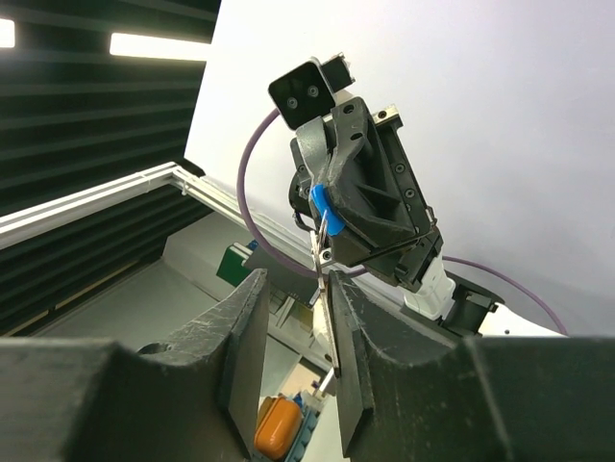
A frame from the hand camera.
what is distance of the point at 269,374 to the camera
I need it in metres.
2.95m
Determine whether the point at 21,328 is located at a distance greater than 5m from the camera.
no
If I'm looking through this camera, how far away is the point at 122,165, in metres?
2.79m
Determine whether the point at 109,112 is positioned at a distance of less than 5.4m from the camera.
yes
